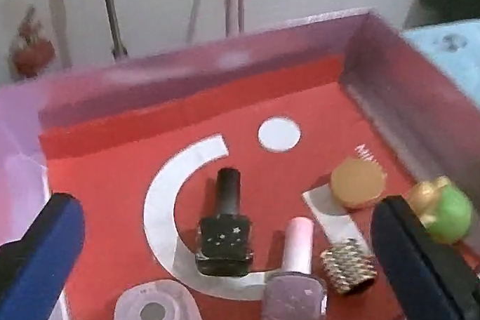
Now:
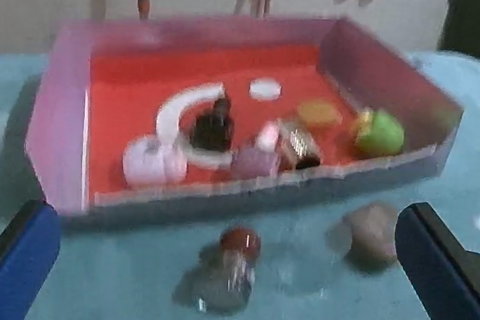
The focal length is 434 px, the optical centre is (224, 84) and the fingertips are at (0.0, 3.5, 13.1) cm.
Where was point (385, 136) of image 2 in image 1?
[454, 220]
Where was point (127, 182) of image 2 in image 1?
out of view
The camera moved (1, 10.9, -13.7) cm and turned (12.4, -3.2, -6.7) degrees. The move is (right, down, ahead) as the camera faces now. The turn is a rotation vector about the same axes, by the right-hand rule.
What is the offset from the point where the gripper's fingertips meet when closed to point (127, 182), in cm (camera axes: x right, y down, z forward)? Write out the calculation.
Same point in image 1: out of view, so can't triangulate
Depth ≈ 29.6 cm
Right of the camera ≈ -6.9 cm
Down from the camera ≈ 6.9 cm
From the fingertips = (right, down, depth) - fingertips = (-6.9, 6.9, 29.6) - (0.0, 3.5, 13.1) = (-6.9, 3.4, 16.5) cm
Between the fingers? no
